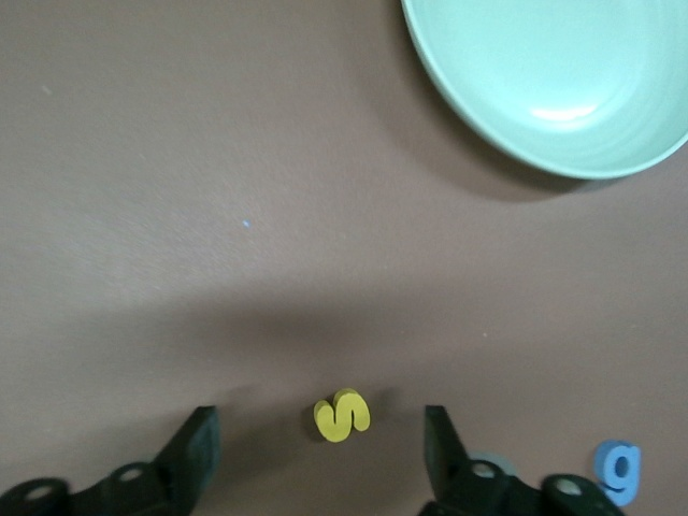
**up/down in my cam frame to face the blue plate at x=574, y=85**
up

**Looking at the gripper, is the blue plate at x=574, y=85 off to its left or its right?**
right

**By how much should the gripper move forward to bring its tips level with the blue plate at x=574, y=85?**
0.089 metres

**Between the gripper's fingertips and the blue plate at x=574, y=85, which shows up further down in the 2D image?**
the gripper's fingertips

